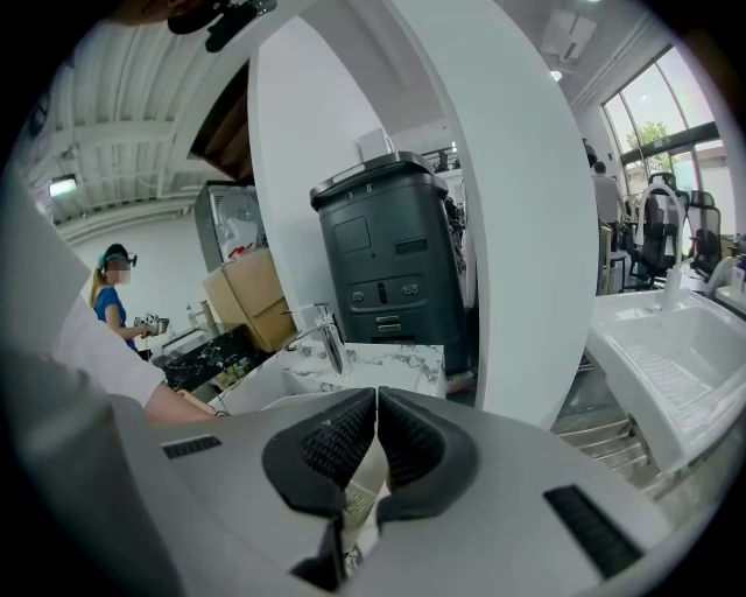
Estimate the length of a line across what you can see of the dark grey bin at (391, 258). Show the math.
Physical size: about 54.8 cm
Edge pixels: (333, 286), (456, 255)
Apparent size = sqrt((456 - 333)^2 + (286 - 255)^2) = 127 px
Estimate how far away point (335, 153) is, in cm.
114.1
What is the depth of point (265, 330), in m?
0.781
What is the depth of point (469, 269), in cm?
90.6
